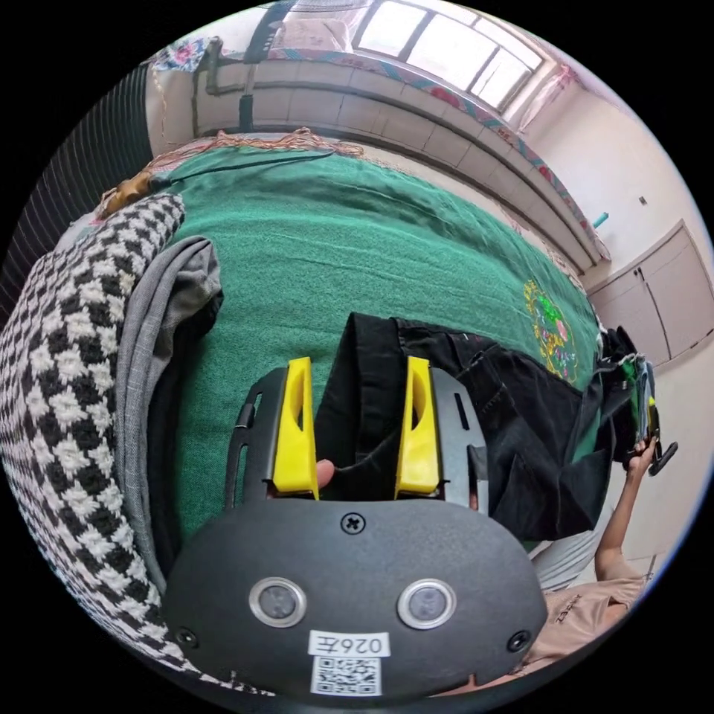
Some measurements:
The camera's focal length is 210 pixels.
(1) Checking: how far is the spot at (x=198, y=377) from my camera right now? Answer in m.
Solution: 0.190 metres.
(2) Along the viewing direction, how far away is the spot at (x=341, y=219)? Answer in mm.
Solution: 327 millimetres.
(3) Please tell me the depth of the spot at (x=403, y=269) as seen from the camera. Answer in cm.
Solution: 32.3 centimetres.
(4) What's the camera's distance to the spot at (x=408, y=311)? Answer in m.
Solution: 0.296 metres.
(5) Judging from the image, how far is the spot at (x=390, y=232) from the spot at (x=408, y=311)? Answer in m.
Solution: 0.179 metres.
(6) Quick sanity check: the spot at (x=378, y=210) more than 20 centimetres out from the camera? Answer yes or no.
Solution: Yes.
